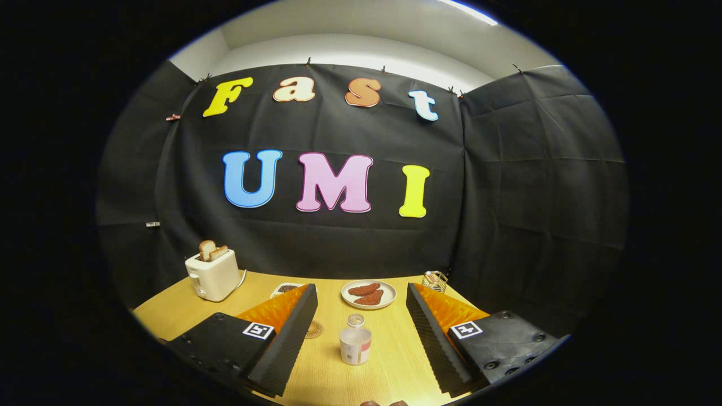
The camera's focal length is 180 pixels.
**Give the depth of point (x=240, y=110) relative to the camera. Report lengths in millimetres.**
695mm.

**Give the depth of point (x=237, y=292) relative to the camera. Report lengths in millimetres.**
507mm.

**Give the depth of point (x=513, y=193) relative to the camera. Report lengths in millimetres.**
720mm.

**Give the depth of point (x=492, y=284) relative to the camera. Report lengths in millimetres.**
747mm.

